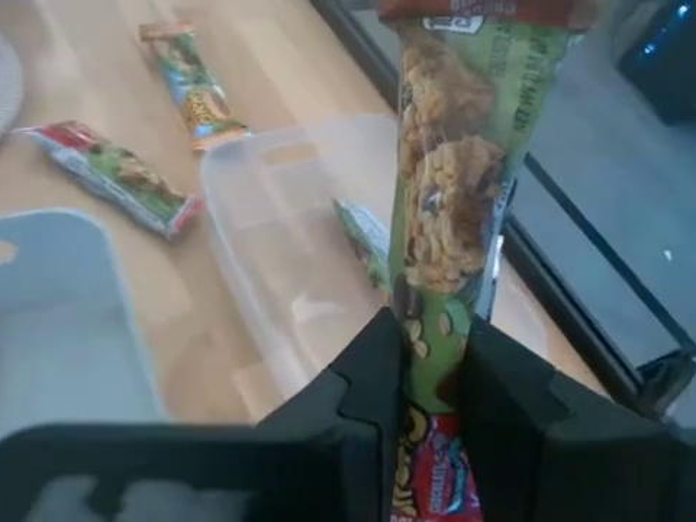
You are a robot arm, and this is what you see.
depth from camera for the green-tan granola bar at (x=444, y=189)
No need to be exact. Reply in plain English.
Depth: 8 centimetres.
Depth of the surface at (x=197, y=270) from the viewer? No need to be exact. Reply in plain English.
Its depth is about 32 centimetres.
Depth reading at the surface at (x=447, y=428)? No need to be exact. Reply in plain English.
Looks like 9 centimetres.
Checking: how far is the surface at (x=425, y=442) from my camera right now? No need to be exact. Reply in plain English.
It's about 9 centimetres away.
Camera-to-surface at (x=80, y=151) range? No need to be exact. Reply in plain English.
The camera is 32 centimetres from the surface at (x=80, y=151).
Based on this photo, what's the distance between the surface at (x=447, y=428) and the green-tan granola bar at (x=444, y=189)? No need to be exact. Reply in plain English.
They're about 5 centimetres apart.
